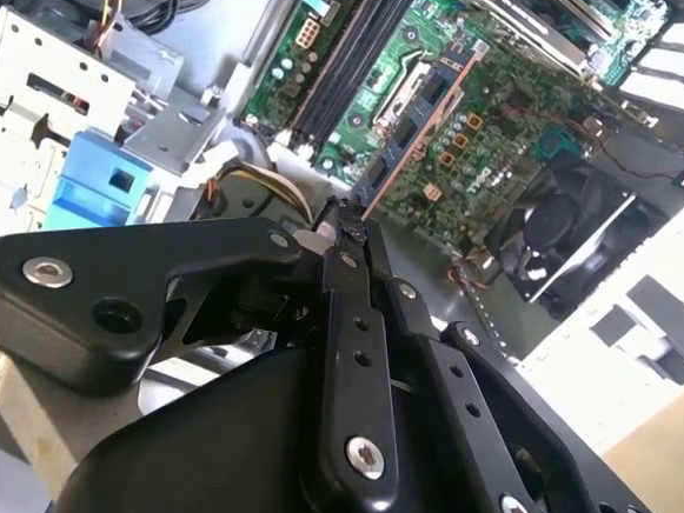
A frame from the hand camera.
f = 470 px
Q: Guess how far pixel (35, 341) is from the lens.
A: I'd say 2.5 in.
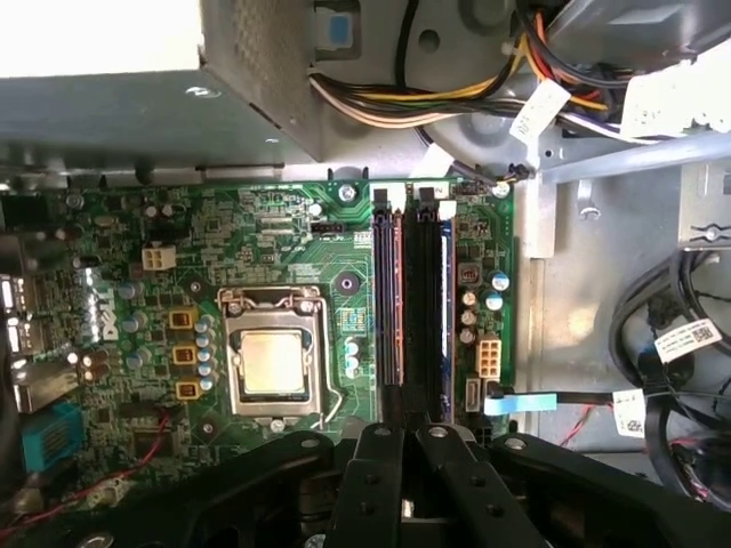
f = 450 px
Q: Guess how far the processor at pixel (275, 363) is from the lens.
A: I'd say 8.7 in.
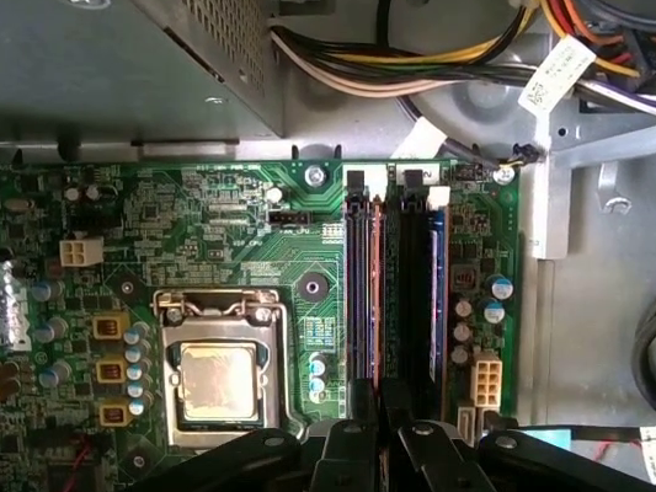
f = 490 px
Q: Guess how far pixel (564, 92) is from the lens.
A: I'd say 6.3 in.
